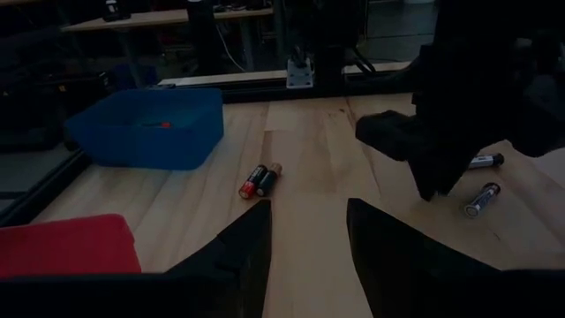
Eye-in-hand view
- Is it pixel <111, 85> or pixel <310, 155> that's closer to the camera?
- Pixel <310, 155> is closer to the camera.
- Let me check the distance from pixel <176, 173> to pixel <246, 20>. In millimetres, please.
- The distance is about 2658 mm.
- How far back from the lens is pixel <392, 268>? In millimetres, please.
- It's about 71 mm away.
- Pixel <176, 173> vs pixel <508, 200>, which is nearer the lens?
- Pixel <508, 200>, it seems.
